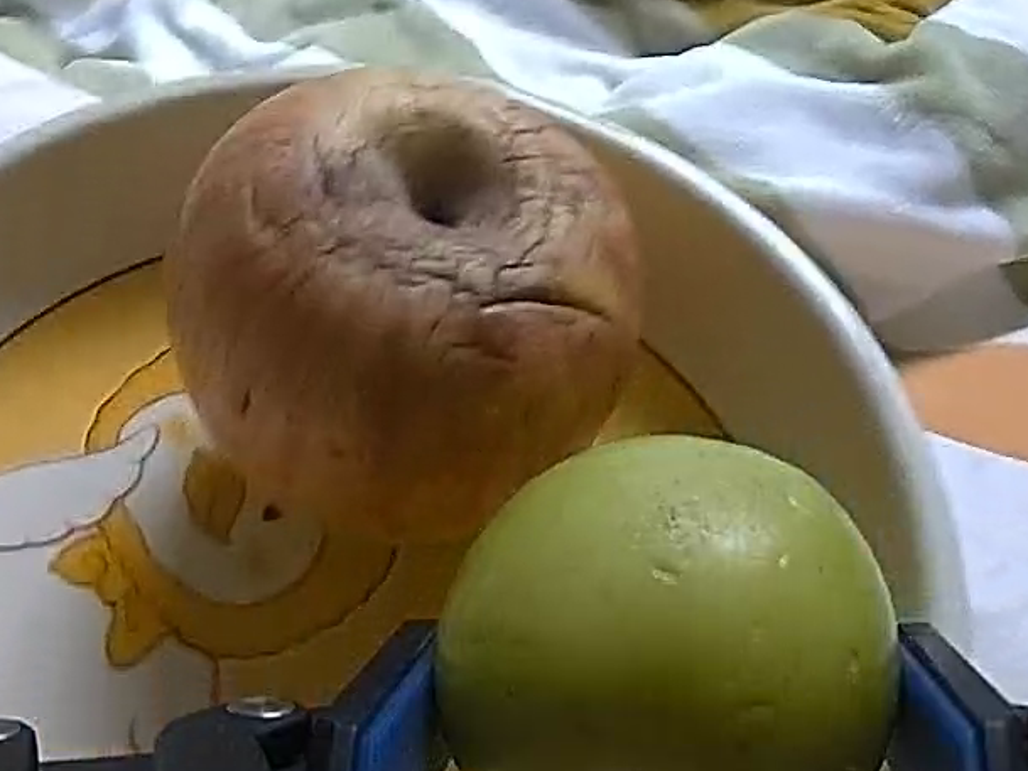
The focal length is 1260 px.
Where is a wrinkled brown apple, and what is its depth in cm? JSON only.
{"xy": [402, 277], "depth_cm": 15.5}
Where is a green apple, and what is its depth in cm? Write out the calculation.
Pixel: (664, 641)
Endpoints: (438, 662), (897, 662)
Size in pixels = 897 - 438 = 459 px
True size ≈ 4.6 cm
Distance from the camera = focal length · true size / size in pixels = 1260 · 4.6 / 459 = 12.6 cm
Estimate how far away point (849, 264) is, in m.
0.427
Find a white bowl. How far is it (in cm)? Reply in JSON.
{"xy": [64, 208], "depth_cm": 20.8}
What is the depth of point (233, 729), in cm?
9.3
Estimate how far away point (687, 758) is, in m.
0.115
